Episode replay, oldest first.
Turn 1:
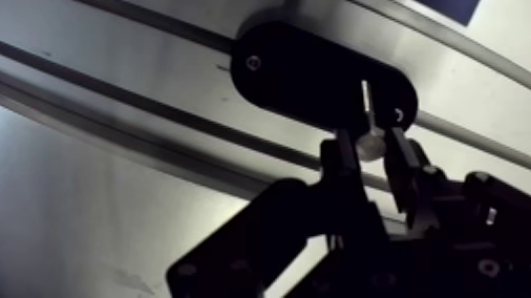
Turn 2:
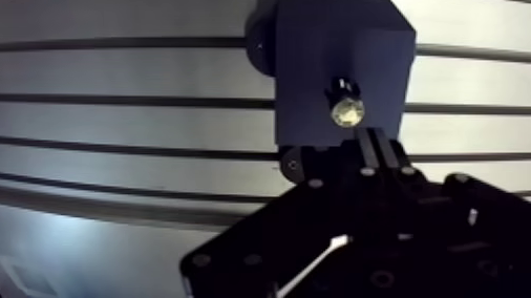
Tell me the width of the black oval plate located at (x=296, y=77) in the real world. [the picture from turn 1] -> about 1.7 inches
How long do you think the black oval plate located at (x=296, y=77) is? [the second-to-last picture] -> about 4.1 inches
